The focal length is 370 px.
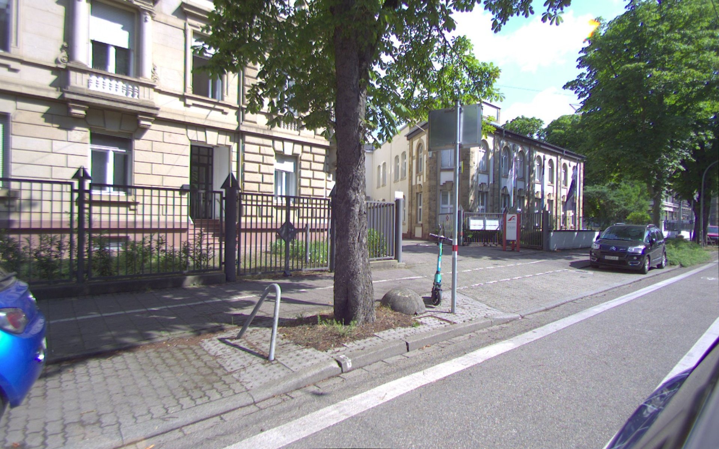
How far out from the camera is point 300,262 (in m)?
11.5

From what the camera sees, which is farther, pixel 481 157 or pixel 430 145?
pixel 481 157

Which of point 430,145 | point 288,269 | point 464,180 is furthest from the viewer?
point 464,180

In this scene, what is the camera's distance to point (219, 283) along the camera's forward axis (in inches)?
314

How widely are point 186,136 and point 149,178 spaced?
190 cm

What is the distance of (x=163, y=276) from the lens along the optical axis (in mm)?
7463

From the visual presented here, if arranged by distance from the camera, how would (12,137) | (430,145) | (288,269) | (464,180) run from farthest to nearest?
1. (464,180)
2. (12,137)
3. (288,269)
4. (430,145)

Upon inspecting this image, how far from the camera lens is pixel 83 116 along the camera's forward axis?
1116cm

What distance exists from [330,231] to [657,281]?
12.1 meters

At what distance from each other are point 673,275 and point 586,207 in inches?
1339

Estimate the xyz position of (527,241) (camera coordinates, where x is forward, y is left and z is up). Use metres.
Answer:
(20.41, -9.47, -1.14)

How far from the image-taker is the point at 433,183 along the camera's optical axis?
2530 centimetres

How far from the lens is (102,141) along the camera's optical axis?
1195 centimetres

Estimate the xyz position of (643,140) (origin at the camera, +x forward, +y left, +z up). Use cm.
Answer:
(1598, -1241, 328)

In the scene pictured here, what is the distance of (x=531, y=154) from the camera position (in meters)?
30.1

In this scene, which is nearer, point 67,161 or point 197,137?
point 67,161

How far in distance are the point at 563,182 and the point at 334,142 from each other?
88.2 feet

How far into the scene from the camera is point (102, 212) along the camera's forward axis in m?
11.6

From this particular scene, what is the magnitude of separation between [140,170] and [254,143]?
4.15m

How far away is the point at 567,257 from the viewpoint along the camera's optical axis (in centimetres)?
1545

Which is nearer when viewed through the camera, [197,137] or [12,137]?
[12,137]

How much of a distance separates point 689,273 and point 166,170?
18132 mm

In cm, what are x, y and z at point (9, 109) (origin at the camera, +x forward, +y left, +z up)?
(1030, 957, 297)
